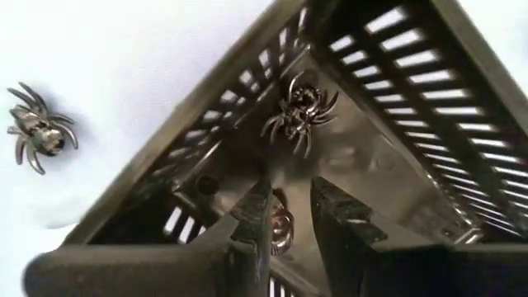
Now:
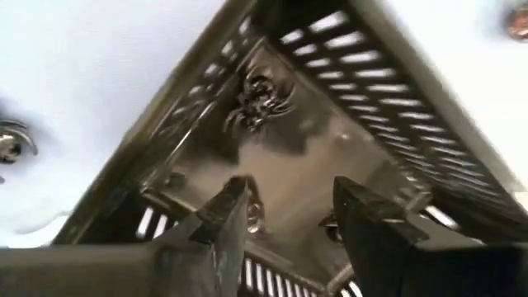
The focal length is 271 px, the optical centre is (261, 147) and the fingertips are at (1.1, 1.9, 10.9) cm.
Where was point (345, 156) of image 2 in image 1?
[382, 178]
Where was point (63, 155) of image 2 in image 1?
[99, 152]
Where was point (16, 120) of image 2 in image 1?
[64, 116]
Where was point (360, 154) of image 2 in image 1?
[399, 178]
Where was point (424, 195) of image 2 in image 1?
[471, 232]
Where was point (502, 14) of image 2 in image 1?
out of view
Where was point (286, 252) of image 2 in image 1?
[311, 276]
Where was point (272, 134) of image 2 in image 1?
[310, 146]
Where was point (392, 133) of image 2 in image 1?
[442, 152]
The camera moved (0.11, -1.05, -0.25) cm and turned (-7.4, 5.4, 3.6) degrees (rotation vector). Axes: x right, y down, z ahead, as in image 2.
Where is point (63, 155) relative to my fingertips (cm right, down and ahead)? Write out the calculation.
Same point in image 1: (99, 152)
Lens distortion: small
With the camera's turn undone = (99, 152) rotated by (7.4, -5.4, -3.6) degrees = (61, 128)
Disparity in y = 128 - 155 = -27 px
Pixels from centre = 128 - 147 = -19 px
Depth = (focal length * move down - pixels from centre * move ahead) / disparity = (271 * (-1.05) - (-19) * (-0.25)) / (-27) = (-284.55 - 4.75) / (-27) = -289.3 / (-27) = 10.7 cm
Right of the camera = (x - centre x) * depth / focal length = (63 - 261) * 10.7 / 271 = -7.8 cm
Down from the camera = (y - centre y) * depth / focal length = (155 - 147) * 10.7 / 271 = 0.3 cm
Offset = (right, down, depth) - fingertips = (-7.8, 0.3, 10.7) - (1.1, 1.9, 10.9) = (-8.9, -1.6, -0.2) cm
Between the fingers? no
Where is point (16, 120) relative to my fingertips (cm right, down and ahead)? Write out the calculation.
Same point in image 1: (64, 116)
Lens distortion: small
With the camera's turn undone = (64, 116) rotated by (7.4, -5.4, -3.6) degrees = (14, 91)
Disparity in y = 91 - 120 = -29 px
Pixels from centre = 91 - 147 = -56 px
Depth = (focal length * move down - pixels from centre * move ahead) / disparity = (271 * (-1.05) - (-56) * (-0.25)) / (-29) = (-284.55 - 14) / (-29) = -298.55 / (-29) = 10.3 cm
Right of the camera: about -9.5 cm
Down from the camera: about -1.0 cm
Offset = (right, down, depth) - fingertips = (-9.5, -1.0, 10.3) - (1.1, 1.9, 10.9) = (-10.6, -2.9, -0.6) cm
Between the fingers? no
